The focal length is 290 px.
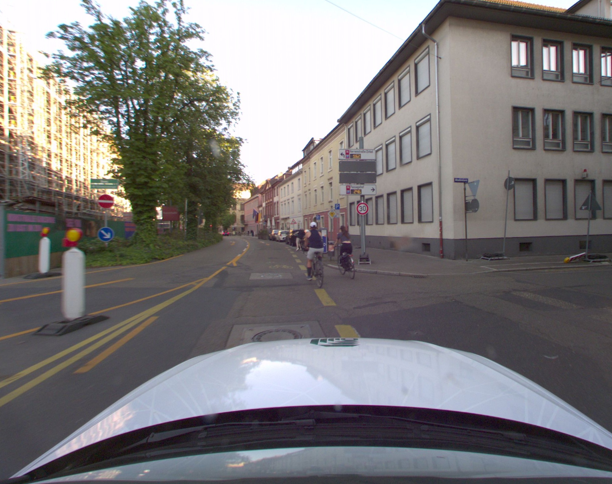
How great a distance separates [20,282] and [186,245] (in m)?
11.4

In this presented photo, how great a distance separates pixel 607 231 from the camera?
1390 centimetres

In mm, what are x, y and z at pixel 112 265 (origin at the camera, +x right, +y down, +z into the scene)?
(-7748, 894, 12651)

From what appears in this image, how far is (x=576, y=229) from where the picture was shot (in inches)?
539

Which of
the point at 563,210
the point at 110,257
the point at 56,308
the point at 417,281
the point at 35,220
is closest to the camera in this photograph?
the point at 56,308

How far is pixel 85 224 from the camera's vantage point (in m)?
15.2

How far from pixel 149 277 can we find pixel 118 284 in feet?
3.66

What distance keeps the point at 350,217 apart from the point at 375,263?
45.4 feet

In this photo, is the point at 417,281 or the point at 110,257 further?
the point at 110,257

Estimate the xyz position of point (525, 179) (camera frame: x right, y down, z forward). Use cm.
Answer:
(1079, -302, 1336)

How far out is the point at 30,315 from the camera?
18.5 ft

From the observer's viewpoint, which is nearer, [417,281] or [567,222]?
[417,281]

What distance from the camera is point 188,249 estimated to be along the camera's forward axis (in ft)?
65.6

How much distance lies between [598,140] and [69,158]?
57409mm

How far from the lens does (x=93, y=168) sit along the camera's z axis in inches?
1973

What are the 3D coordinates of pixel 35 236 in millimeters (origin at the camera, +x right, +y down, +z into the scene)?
(-9346, -237, 11075)

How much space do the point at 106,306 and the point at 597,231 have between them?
2052cm

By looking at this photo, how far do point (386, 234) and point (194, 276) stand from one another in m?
13.5

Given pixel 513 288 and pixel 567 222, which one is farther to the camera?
pixel 567 222

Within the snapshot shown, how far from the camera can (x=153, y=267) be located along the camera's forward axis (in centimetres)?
1190

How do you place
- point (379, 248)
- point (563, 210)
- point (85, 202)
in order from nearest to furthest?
point (563, 210), point (379, 248), point (85, 202)

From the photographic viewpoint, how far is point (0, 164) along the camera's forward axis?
84.4 feet

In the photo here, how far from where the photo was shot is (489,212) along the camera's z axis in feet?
42.9
